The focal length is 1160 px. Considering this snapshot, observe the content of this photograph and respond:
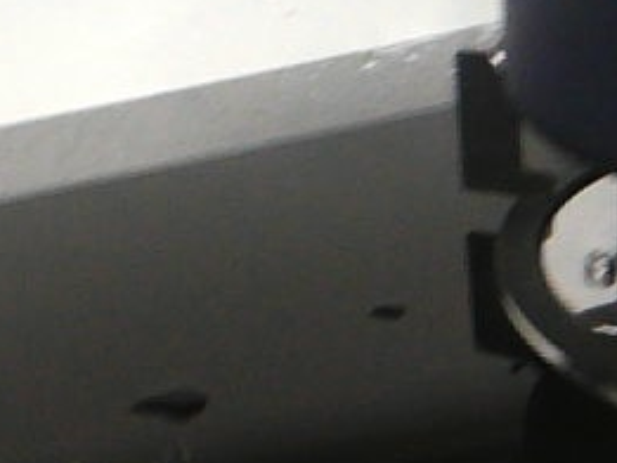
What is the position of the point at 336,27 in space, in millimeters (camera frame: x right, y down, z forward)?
(13, -98, 563)

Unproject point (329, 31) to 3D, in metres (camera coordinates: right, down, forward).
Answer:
(0.010, -0.096, 0.564)

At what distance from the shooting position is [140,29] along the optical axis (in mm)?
539

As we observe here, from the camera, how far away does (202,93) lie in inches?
21.40

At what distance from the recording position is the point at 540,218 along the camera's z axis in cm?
38.1

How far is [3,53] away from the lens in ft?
1.73

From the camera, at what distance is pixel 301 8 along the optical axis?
21.83 inches

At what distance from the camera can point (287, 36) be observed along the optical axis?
0.56 meters

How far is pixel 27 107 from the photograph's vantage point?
54.2 cm

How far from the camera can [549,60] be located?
294 mm

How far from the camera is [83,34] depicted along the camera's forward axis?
53.3 centimetres
